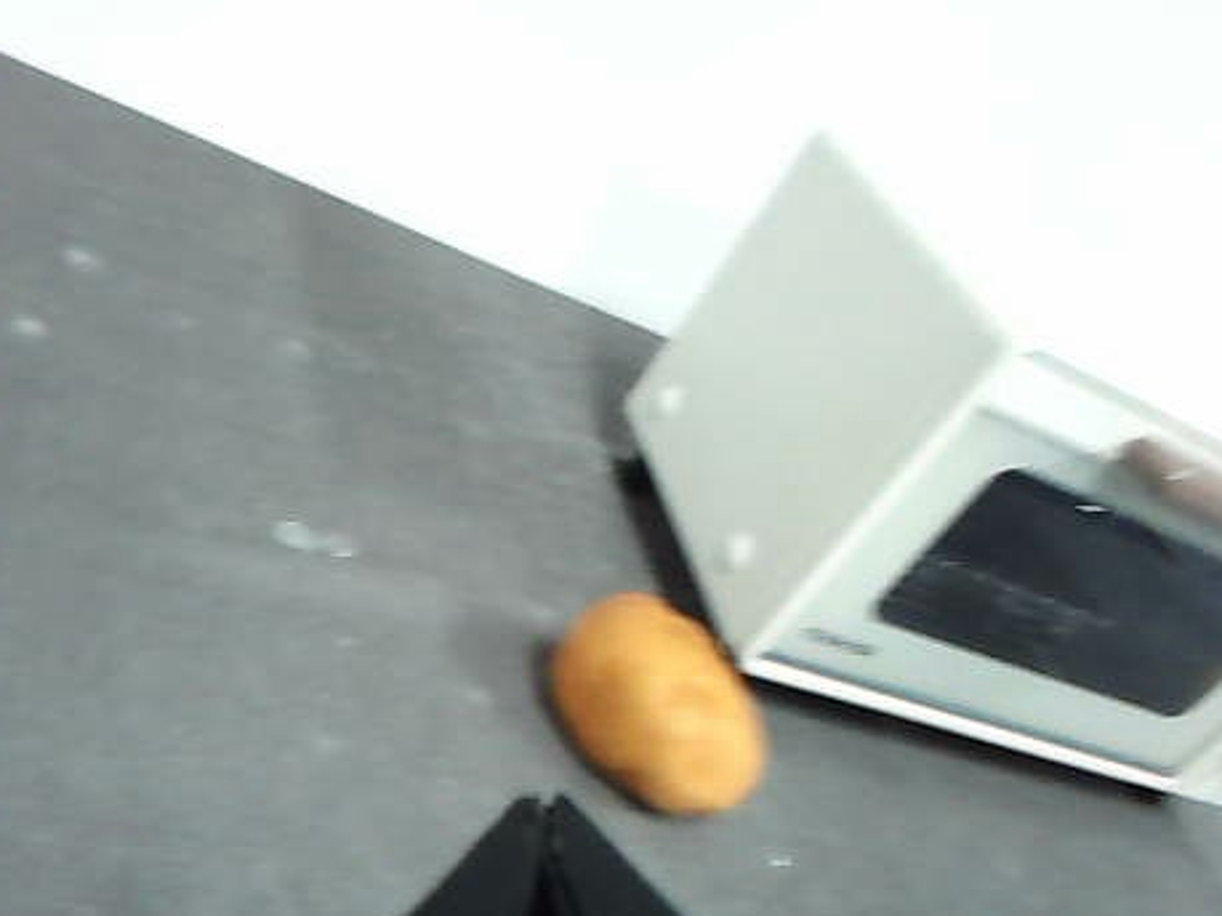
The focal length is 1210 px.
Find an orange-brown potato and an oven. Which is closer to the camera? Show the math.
Orange-brown potato: at (656, 706), depth ≈ 43.8 cm
Oven: at (1002, 573), depth ≈ 51.0 cm
Depths: 43.8 < 51.0
Closer to the camera: orange-brown potato
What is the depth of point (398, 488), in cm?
53.2
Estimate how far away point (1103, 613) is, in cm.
54.1
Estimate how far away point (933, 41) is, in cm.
74.3
